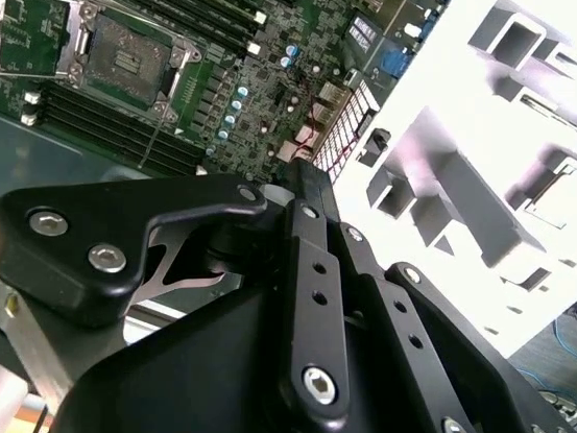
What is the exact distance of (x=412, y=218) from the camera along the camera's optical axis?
41.8cm

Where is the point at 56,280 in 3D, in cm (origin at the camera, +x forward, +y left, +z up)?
(6.6, 3.8, -1.0)

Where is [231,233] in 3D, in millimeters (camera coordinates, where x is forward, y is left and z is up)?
(107, 15, -4)

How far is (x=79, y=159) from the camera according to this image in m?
0.349

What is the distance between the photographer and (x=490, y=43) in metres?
0.294

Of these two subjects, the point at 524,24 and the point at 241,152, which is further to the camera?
the point at 241,152

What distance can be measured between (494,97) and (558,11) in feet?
0.236

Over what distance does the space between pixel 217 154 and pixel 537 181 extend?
0.298m

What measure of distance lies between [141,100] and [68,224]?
0.288 meters

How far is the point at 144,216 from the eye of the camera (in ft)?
0.281

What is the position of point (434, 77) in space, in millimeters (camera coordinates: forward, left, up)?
(181, -64, 61)

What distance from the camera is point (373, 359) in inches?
3.36

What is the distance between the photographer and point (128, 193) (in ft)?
0.294

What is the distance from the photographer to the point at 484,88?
0.347 meters

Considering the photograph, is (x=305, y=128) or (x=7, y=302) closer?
(x=7, y=302)

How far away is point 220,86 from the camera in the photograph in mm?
330

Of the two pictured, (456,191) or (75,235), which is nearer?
(75,235)

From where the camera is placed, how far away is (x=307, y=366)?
66 millimetres

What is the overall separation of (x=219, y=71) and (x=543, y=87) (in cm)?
26.5

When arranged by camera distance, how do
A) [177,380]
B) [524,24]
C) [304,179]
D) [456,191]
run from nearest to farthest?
[177,380] < [304,179] < [524,24] < [456,191]

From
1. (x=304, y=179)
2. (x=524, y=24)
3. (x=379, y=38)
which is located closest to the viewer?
(x=304, y=179)

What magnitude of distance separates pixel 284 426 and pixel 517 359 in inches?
80.32

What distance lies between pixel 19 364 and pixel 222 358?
45 millimetres
